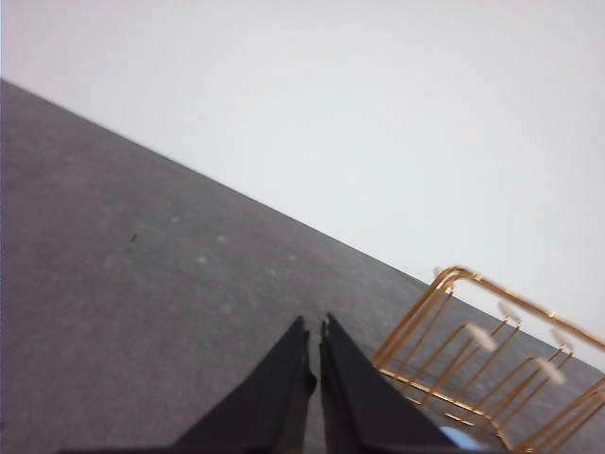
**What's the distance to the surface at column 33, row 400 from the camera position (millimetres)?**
The camera is 269 mm from the surface at column 33, row 400.

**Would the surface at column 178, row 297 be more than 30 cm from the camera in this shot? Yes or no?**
yes

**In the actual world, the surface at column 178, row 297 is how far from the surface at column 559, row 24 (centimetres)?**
69.7 cm

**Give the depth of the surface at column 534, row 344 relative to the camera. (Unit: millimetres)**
908 mm from the camera.

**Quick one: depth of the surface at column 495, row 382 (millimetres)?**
652 mm from the camera.

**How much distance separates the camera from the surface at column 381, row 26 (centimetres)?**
66.2 cm.

